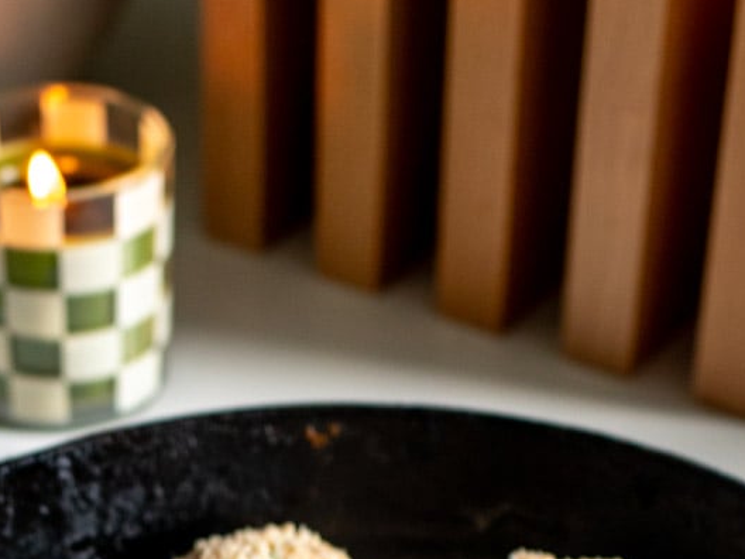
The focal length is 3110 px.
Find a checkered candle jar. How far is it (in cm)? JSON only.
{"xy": [57, 250], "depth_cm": 73.9}
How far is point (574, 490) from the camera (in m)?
0.72
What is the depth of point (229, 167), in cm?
83.7
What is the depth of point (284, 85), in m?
0.82
